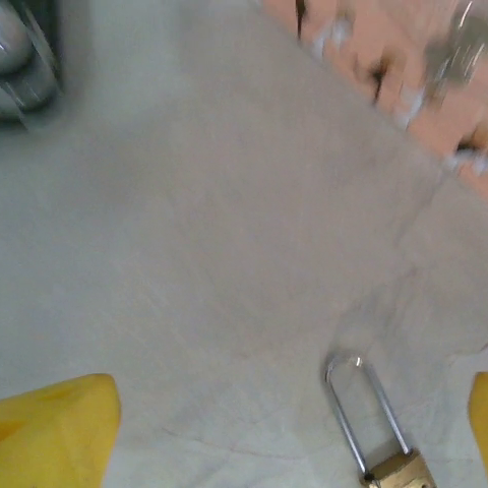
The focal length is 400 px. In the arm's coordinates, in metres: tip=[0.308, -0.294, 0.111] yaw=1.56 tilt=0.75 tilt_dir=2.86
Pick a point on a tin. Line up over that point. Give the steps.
Tin: pixel (479, 132)
Going straight down, the gripper lands at: (241, 375)
Gap right in the image ≈ 0.107 m
Gap up in the image ≈ 0.112 m
Image right, in the arm's axes = (cos(yaw), sin(yaw)) = (cos(1.56), sin(1.56)) = (0.011, 1.000)
Image up, in the arm's axes = (-sin(yaw), cos(yaw)) = (-1.000, 0.011)
Move = gap right × image right + gap up × image up = 0.107 × (0.011, 1.000) + 0.112 × (-1.000, 0.011) = (-0.111, 0.108) m
Target = tip + move = (0.308, -0.294) + (-0.111, 0.108) = (0.197, -0.186) m
Distance to move = √((-0.111)² + 0.108²) = 0.155 m
Already lined up (within 0.02 m)? 0.155 ≥ 0.02, so no
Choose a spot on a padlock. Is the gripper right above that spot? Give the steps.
Padlock: pixel (398, 473)
Going straight down, the gripper lands at: (241, 375)
Gap right in the image ≈ 0.071 m
Gap up in the image ≈ -0.044 m
Image right, in the arm's axes = (cos(yaw), sin(yaw)) = (cos(1.56), sin(1.56)) = (0.011, 1.000)
Image up, in the arm's axes = (-sin(yaw), cos(yaw)) = (-1.000, 0.011)
Move = gap right × image right + gap up × image up = 0.071 × (0.011, 1.000) + (-0.044) × (-1.000, 0.011) = (0.045, 0.071) m
Target = tip + move = (0.308, -0.294) + (0.045, 0.071) = (0.353, -0.223) m
Distance to move = √(0.045² + 0.071²) = 0.084 m
Lined up (within 0.02 m)? 0.084 ≥ 0.02, so no
